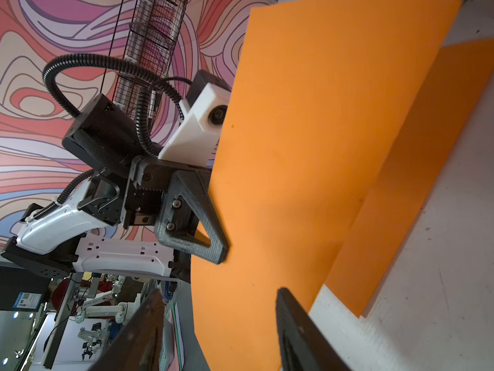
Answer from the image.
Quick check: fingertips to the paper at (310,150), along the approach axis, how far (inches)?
roughly 1.4 in
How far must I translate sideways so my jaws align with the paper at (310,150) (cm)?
right 4.0 cm
